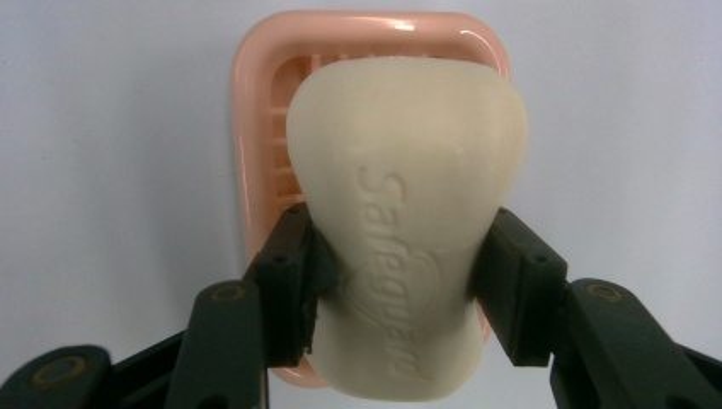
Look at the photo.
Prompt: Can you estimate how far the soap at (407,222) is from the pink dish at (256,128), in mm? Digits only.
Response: 57

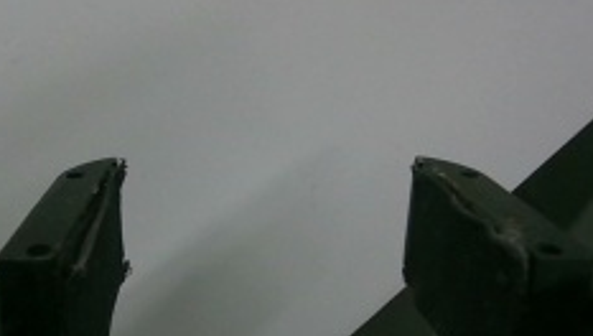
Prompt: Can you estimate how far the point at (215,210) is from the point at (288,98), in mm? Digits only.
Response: 42

